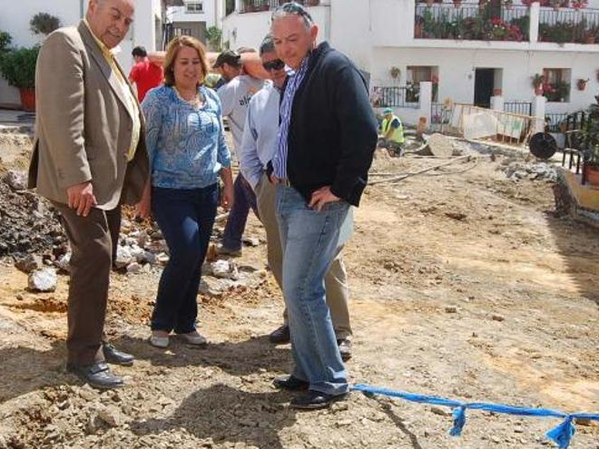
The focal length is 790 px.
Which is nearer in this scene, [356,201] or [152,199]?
[356,201]

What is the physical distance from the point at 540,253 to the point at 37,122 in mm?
7031

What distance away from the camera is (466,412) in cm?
421

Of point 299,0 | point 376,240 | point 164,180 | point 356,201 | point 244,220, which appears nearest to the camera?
point 356,201

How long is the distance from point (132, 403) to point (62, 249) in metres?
3.37

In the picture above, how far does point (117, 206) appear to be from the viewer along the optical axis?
4196 millimetres

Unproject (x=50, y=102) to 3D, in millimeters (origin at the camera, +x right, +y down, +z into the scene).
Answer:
(-1164, -573, 3658)

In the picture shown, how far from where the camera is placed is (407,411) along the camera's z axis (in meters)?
4.12

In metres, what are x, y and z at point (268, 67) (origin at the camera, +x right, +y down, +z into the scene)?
(-0.19, -0.95, 4.81)

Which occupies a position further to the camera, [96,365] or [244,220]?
[244,220]

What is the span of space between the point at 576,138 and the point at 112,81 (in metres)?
10.8

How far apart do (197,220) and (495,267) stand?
15.6 ft

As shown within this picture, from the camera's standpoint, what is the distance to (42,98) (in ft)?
12.1

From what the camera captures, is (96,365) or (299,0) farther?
(299,0)

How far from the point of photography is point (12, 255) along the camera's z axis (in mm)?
6742

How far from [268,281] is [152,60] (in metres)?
5.19

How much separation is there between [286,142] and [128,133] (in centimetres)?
84

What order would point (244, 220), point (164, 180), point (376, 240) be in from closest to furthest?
point (164, 180), point (244, 220), point (376, 240)

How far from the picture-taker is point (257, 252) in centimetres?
798

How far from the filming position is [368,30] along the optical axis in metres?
28.4

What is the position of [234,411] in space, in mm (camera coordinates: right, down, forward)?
(-322, 927, 3924)

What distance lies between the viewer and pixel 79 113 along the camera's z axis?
3698 millimetres

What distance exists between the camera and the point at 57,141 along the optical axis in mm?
3658
